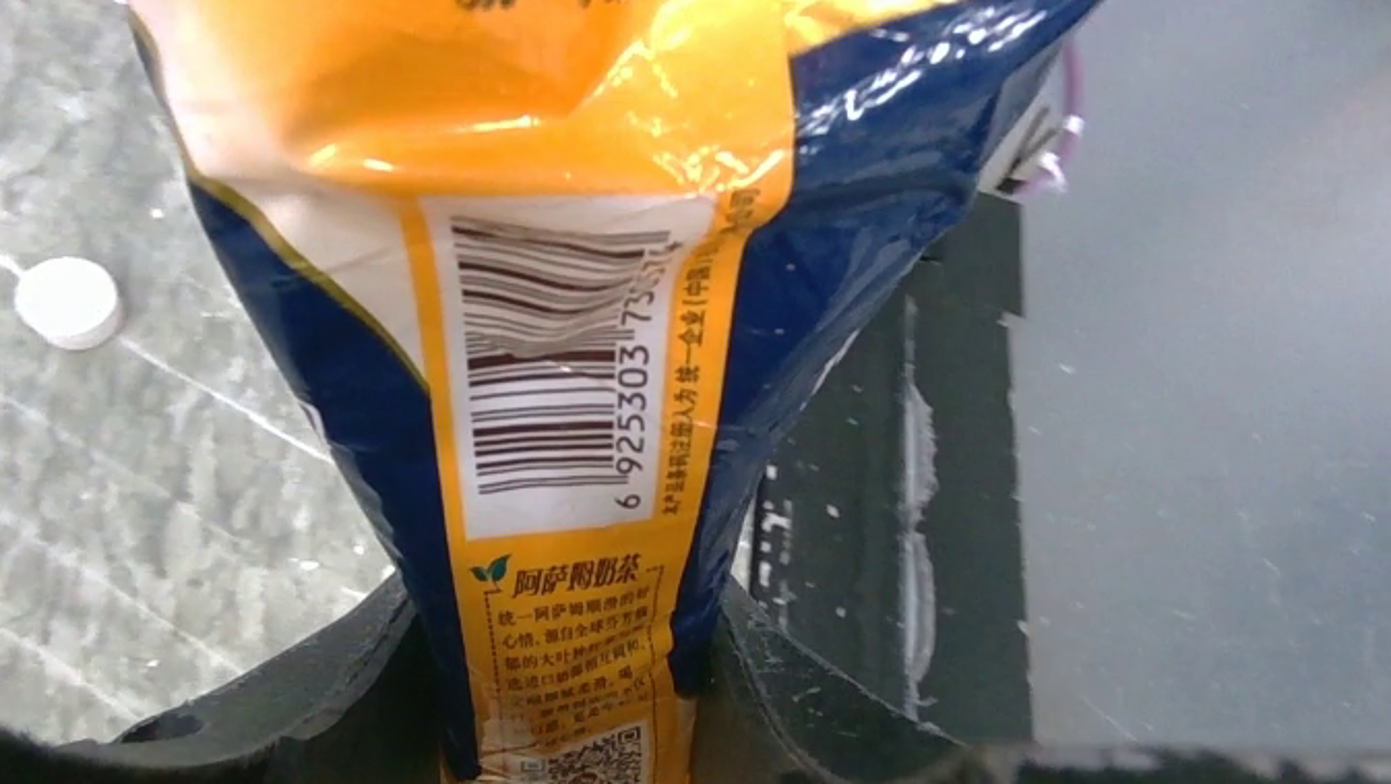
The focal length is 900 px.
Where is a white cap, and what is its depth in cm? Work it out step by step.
Location: (67, 303)
Edges: (22, 318), (119, 289)
Apparent size = √((119 − 22)² + (318 − 289)²) = 101 px
Real size ≈ 3.4 cm
Distance from the camera = focal length × real size ÷ apparent size = 900 × 3.4 ÷ 101 = 30.3 cm
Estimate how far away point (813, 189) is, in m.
0.060
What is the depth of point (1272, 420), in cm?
43.3
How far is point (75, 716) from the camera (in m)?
0.285
